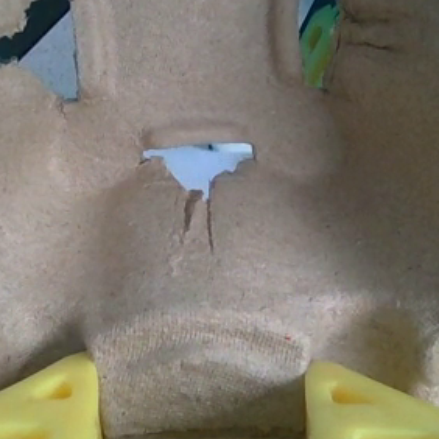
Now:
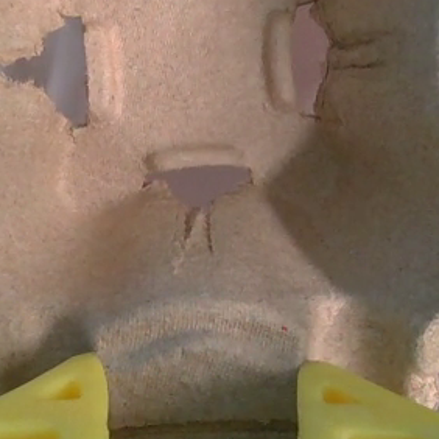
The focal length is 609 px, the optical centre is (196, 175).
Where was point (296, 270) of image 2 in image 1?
moved
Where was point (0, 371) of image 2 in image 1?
moved
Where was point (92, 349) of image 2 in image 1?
moved
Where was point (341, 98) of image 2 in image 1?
moved
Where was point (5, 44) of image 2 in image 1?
moved
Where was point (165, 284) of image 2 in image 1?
moved
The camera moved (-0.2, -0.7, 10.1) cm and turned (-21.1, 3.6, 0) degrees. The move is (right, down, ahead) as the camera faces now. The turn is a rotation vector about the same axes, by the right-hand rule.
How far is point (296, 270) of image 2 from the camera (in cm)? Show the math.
Same point in image 1: it moved, so can't triangulate
Depth by eye ≈ 9.5 cm
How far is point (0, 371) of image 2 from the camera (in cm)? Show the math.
Same point in image 1: it moved, so can't triangulate
Depth by eye ≈ 9.1 cm
